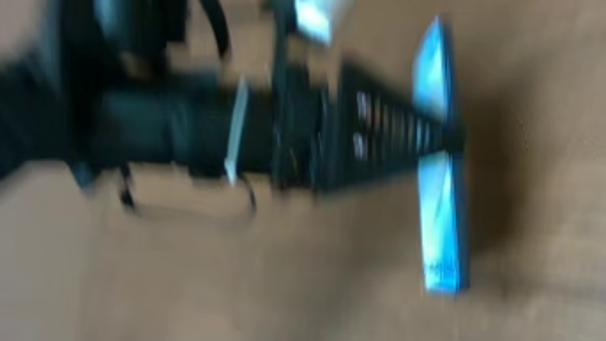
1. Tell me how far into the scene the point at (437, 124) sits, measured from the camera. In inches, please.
11.8
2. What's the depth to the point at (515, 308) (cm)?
35.0
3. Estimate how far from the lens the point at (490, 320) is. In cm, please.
36.2
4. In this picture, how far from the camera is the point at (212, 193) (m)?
0.707
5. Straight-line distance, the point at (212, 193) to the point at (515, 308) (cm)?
43.5
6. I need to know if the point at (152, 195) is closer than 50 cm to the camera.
No.
